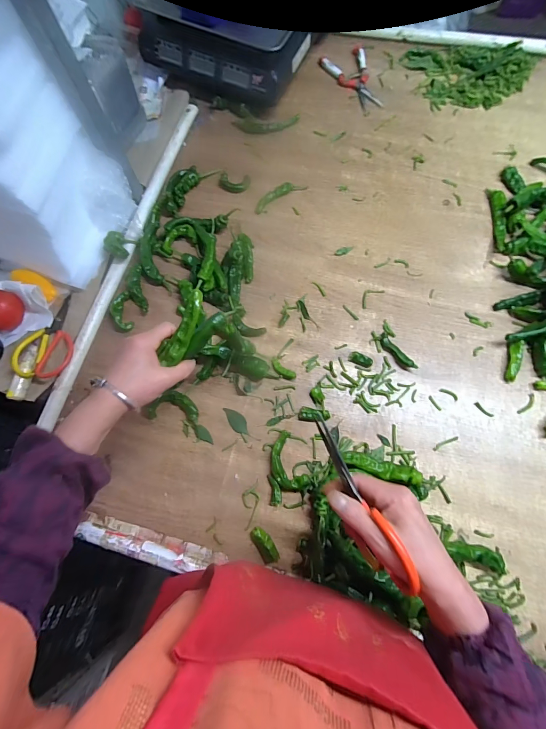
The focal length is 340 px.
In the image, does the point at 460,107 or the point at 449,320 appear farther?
the point at 460,107

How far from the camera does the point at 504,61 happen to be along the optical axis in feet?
2.51

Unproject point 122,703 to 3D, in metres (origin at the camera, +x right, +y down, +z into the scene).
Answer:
(-0.078, 0.177, 0.177)

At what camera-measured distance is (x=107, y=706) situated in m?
0.17

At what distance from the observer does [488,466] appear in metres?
0.52

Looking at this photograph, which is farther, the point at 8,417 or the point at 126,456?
the point at 8,417

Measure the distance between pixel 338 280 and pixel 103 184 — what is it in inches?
17.67

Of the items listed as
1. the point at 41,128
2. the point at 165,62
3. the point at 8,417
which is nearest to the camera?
the point at 41,128

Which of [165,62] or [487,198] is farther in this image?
[165,62]

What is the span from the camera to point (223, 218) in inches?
25.58

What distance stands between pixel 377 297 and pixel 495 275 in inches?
8.63

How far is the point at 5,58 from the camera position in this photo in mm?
420

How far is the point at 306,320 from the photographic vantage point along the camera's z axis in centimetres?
60.2

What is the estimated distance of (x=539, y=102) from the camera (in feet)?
2.47

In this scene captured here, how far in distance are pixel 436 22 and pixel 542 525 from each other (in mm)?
1541

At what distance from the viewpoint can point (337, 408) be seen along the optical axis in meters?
0.55

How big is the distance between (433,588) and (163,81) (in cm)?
107.7

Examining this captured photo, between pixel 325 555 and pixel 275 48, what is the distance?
90.5 cm

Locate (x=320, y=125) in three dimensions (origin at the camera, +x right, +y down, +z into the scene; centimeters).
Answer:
(10.5, -53.4, 75.7)

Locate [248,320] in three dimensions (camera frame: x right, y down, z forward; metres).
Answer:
(-0.043, -0.079, 0.606)

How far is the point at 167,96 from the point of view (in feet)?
2.63

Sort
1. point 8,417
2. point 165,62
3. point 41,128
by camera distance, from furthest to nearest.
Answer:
point 165,62
point 8,417
point 41,128

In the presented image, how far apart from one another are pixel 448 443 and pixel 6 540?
1.822ft
